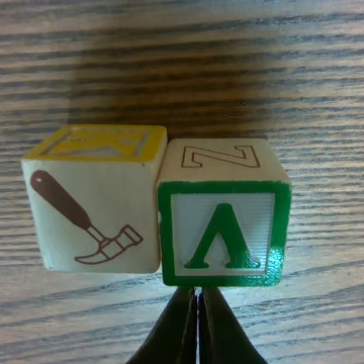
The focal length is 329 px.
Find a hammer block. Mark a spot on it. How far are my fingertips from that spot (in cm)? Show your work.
Where the fingertips would meet: at (195, 301), depth ~ 9.5 cm
Hammer block: at (90, 206), depth ~ 7.4 cm
Forward = object depth - fingertip depth = 7.4 - 9.5 = -2.1 cm
Right of the fingertips ~ -2.4 cm
Down from the fingertips ~ -2.9 cm
Straight-line distance = sqrt(forward**2 + right**2 + down**2) = sqrt((-2.1)**2 + (-2.4)**2 + (-2.9)**2) = 4.3 cm
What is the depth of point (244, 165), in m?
0.079
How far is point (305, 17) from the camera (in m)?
0.085
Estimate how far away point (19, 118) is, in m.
0.097
